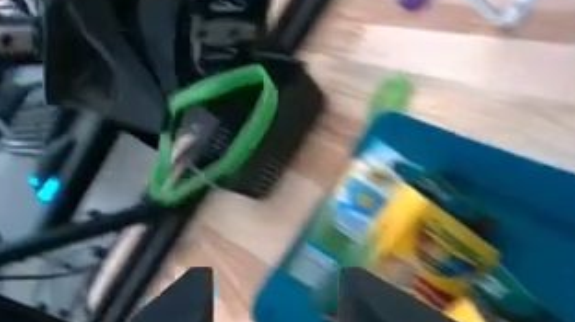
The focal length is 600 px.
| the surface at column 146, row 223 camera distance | 72.4 centimetres |
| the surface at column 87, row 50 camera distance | 28.2 centimetres |
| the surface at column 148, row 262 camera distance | 74.1 centimetres |
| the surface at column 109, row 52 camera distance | 26.5 centimetres |
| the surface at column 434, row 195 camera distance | 39.3 centimetres |
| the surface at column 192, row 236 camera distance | 72.2 centimetres |
